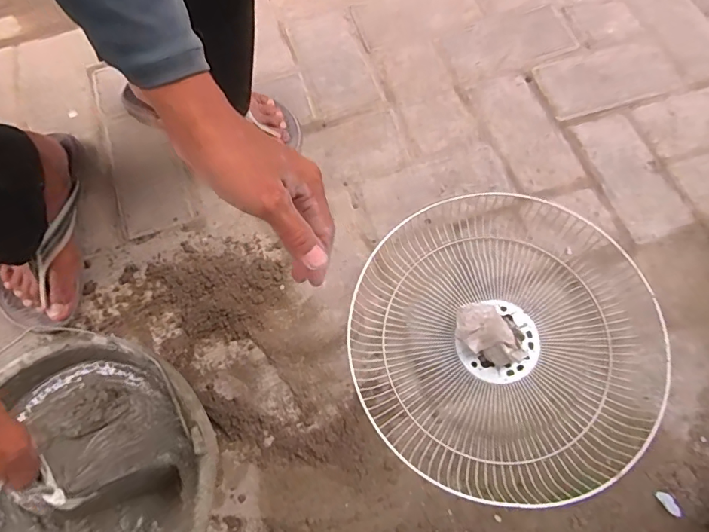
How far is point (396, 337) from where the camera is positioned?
0.594 meters

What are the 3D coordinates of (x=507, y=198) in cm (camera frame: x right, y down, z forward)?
(19.7, -8.7, 61.9)

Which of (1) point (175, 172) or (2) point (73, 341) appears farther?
(1) point (175, 172)

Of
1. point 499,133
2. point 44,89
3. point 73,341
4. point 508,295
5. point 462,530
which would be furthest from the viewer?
point 44,89

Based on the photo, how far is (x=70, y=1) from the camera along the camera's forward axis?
273 mm

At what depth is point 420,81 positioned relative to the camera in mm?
722

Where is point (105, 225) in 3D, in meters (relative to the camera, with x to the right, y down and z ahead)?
(-0.347, -0.056, 0.668)

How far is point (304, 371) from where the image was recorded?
1.939ft

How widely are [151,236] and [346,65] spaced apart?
0.391 metres

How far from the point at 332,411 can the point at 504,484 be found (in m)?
0.205

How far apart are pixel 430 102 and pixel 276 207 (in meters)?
0.482

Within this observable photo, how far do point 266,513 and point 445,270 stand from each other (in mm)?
356

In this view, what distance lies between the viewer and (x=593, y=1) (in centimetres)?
77.3

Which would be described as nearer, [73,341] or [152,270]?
[73,341]

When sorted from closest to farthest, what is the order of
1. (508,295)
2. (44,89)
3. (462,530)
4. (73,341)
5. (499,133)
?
(73,341)
(462,530)
(508,295)
(499,133)
(44,89)

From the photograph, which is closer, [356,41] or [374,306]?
[374,306]

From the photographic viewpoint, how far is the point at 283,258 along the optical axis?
63.7 centimetres

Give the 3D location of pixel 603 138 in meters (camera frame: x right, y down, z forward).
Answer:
(0.359, -0.184, 0.691)

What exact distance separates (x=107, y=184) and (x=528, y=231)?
593mm

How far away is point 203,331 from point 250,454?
0.162 meters

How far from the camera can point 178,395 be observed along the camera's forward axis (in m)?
0.434

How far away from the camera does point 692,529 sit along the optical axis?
49.9 cm

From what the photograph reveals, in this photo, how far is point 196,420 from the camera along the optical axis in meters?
0.426
